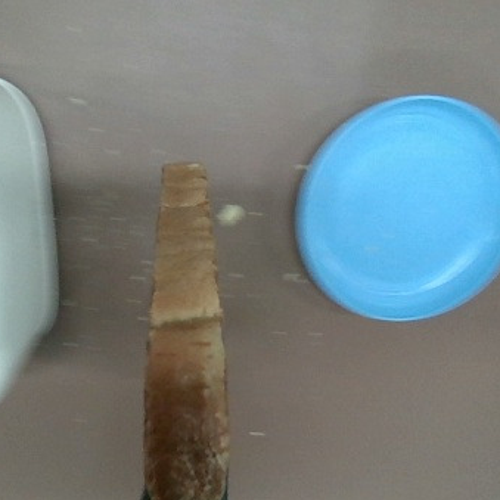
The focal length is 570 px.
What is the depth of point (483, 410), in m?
0.590
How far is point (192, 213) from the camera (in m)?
0.176
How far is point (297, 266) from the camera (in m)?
0.523
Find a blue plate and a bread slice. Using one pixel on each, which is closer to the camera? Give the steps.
Blue plate: at (413, 193), depth ≈ 50.3 cm
Bread slice: at (186, 400), depth ≈ 11.8 cm
Depths: 11.8 < 50.3
Closer: bread slice
